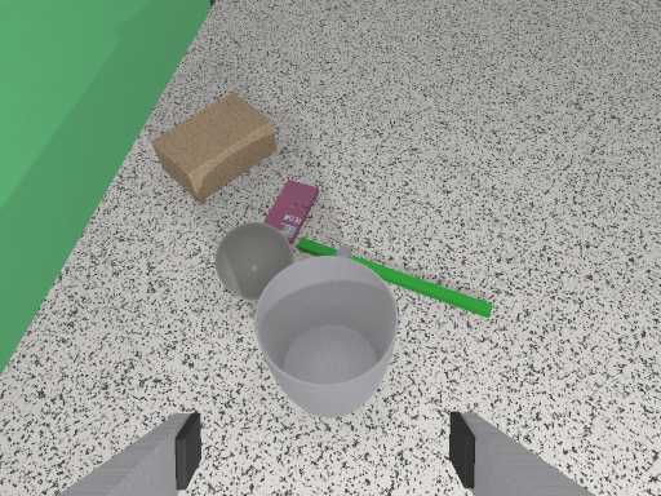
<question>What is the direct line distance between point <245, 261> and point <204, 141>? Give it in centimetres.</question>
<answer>16.7 cm</answer>
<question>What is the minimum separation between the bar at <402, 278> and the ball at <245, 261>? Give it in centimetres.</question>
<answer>2.0 cm</answer>
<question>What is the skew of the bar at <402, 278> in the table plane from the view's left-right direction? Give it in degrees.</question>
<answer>24°</answer>
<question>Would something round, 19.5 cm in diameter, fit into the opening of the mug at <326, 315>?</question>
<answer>No</answer>
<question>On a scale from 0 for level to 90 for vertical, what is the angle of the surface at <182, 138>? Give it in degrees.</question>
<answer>0°</answer>
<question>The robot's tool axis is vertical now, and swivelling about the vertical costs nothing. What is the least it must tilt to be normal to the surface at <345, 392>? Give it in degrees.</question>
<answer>89°</answer>
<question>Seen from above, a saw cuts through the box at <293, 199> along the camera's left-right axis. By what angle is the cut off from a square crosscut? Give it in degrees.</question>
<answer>24°</answer>
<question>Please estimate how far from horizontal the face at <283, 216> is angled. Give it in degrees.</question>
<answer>0°</answer>
